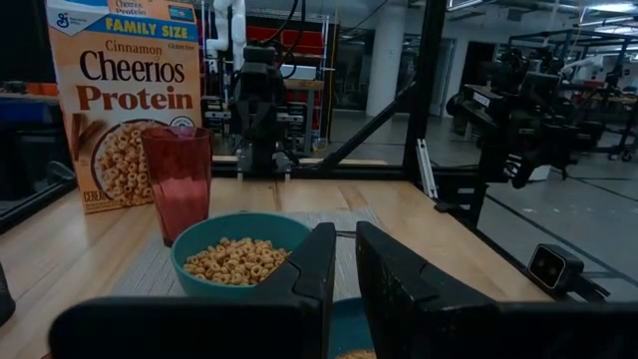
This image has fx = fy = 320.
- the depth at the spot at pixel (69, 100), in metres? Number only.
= 0.473
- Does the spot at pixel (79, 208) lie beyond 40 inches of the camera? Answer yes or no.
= No.
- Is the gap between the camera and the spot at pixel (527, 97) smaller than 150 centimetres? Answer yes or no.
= Yes.
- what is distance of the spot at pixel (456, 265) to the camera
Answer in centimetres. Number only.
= 47.1
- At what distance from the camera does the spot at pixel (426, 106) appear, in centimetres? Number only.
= 76.2
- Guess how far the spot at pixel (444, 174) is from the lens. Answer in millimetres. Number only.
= 841
